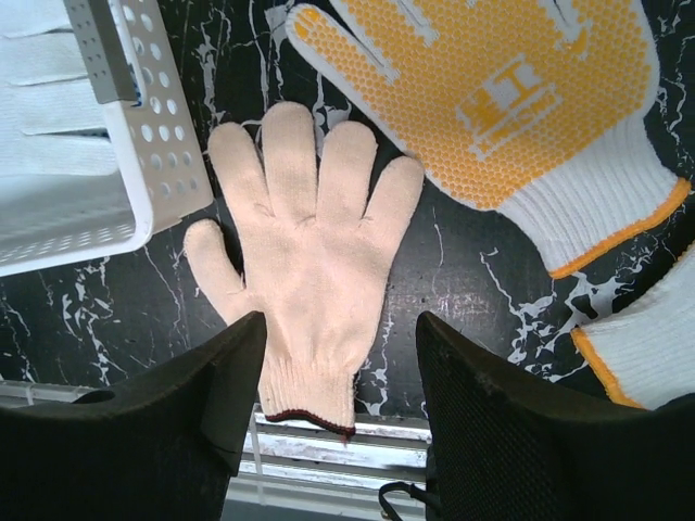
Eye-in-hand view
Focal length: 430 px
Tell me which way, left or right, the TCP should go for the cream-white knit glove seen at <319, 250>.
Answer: left
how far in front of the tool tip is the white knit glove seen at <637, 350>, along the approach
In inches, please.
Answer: 1.4 in
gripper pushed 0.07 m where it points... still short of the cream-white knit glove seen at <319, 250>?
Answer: yes
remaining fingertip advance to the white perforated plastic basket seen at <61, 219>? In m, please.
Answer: 0.140 m
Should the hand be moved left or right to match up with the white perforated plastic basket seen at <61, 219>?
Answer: left
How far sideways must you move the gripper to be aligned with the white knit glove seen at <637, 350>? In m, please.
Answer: right 0.165 m
